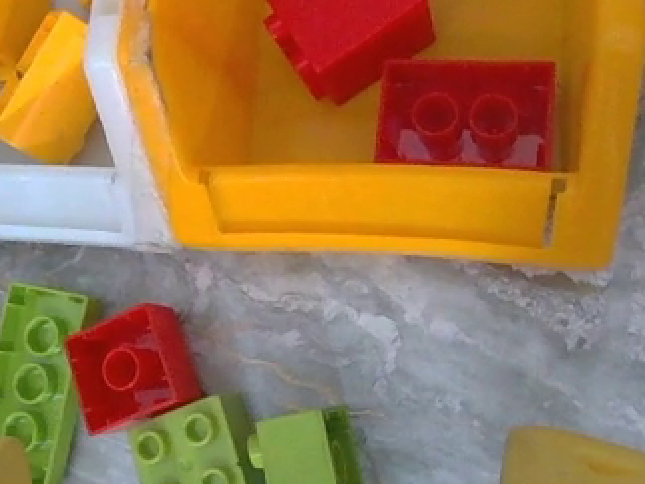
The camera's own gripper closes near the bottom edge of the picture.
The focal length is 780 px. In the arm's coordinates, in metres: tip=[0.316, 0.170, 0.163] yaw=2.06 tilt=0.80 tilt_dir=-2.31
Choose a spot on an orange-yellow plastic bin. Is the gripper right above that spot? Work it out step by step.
Orange-yellow plastic bin: at (375, 206)
Going straight down, the gripper lands at: (431, 435)
Gap right in the picture ≈ -0.004 m
Gap up in the picture ≈ 0.059 m
Picture right, in the arm's axes = (cos(yaw), sin(yaw)) = (cos(2.06), sin(2.06)) = (-0.470, 0.883)
Picture up, in the arm's axes = (-sin(yaw), cos(yaw)) = (-0.883, -0.470)
Move = gap right × picture right + gap up × picture up = -0.004 × (-0.470, 0.883) + 0.059 × (-0.883, -0.470) = (-0.050, -0.031) m
New position = tip + move = (0.316, 0.170) + (-0.050, -0.031) = (0.266, 0.139) m
Distance to move = √((-0.050)² + (-0.031)²) = 0.059 m
Lined up (within 0.02 m)? 0.059 ≥ 0.02, so no
